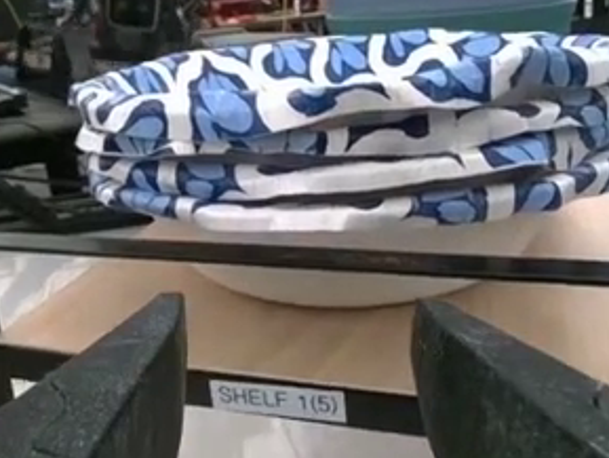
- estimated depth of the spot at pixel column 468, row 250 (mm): 187
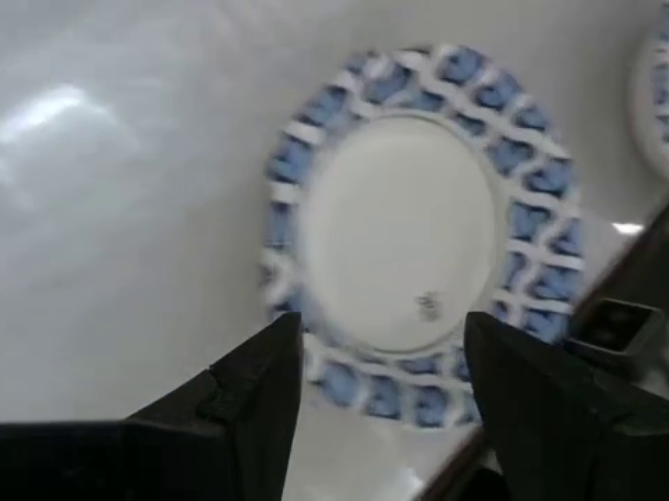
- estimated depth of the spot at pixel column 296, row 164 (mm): 189
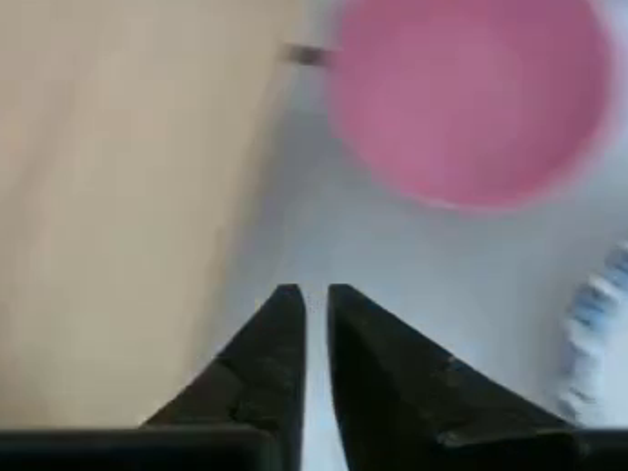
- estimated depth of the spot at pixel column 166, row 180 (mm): 231
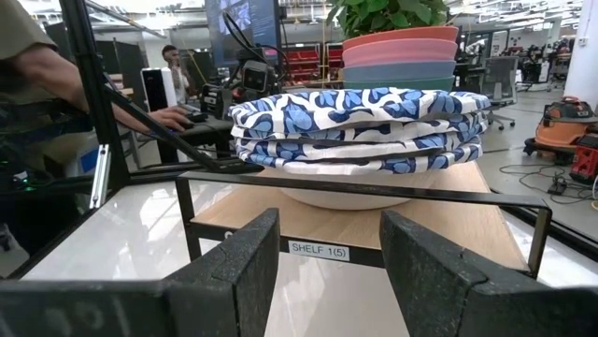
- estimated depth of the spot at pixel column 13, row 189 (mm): 741
